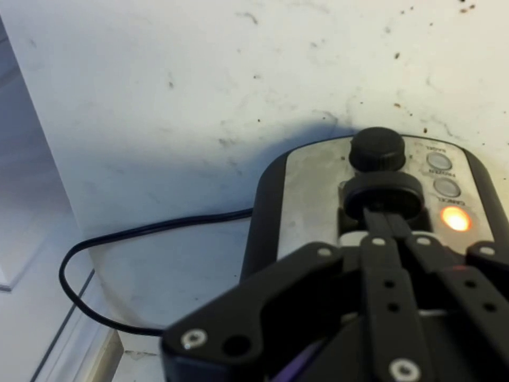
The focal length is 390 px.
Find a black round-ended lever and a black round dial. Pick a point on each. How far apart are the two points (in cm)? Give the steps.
Black round-ended lever: at (383, 181), depth: about 17.4 cm
Black round dial: at (377, 150), depth: about 18.7 cm
Offset across the image: about 1.5 cm
Depth offset = 18.7 - 17.4 = 1.3 cm
Straight-line distance = sqrt(offset across the image^2 + depth offset^2) = sqrt(1.5^2 + 1.3^2) = 2.0 cm
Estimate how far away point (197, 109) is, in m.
0.24
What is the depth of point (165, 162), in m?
0.27
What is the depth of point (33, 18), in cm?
20.8
